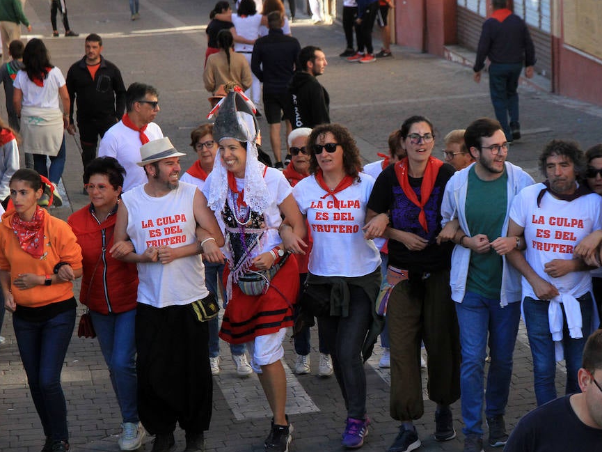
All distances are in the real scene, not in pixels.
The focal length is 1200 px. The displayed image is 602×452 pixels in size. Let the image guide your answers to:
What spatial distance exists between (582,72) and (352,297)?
449 inches

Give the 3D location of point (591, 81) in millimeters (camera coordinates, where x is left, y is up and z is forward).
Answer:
(-4132, 2047, 16829)

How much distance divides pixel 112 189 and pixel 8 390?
6.47 feet

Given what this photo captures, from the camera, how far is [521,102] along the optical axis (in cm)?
1762

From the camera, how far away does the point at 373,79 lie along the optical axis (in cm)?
2041

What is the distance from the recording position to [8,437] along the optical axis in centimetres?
738

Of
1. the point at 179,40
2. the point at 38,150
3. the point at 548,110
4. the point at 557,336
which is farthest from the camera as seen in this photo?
the point at 179,40

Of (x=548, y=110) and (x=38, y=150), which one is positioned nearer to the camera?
(x=38, y=150)

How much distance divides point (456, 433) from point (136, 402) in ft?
6.14

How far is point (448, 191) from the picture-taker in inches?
256

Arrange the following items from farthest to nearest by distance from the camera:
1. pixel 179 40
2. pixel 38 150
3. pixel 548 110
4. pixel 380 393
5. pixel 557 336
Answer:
1. pixel 179 40
2. pixel 548 110
3. pixel 38 150
4. pixel 380 393
5. pixel 557 336

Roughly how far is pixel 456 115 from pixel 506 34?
241 centimetres

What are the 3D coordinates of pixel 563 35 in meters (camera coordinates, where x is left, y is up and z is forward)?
(-3.94, 2.86, 17.82)

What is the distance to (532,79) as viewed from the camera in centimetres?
1901

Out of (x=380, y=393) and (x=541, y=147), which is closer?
(x=380, y=393)

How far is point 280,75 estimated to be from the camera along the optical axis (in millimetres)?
13917

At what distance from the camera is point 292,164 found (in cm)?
814

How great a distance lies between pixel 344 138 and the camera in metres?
6.77

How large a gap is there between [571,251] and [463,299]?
25.6 inches

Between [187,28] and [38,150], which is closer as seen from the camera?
[38,150]

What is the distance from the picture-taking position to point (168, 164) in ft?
22.0

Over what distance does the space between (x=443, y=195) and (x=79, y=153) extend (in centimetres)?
990

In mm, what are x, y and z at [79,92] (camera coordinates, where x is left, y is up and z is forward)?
(2188, 1322, 11934)
